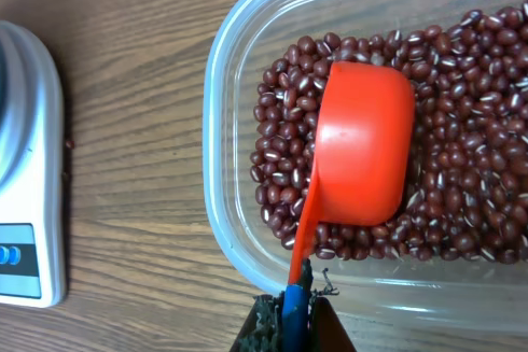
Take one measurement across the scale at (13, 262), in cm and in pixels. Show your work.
Actual size ~ 20.8 cm
Edge pixels: (14, 25), (14, 304)
Size in pixels = 304 - 25 = 279 px
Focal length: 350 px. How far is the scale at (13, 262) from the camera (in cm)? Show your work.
Depth = focal length * actual size / size in pixels = 350 * 20.8 / 279 = 26.1 cm
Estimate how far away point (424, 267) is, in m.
0.16
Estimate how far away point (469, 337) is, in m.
0.16
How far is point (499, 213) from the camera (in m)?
0.12
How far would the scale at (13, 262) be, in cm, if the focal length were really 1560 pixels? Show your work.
Depth = focal length * actual size / size in pixels = 1560 * 20.8 / 279 = 116.3 cm
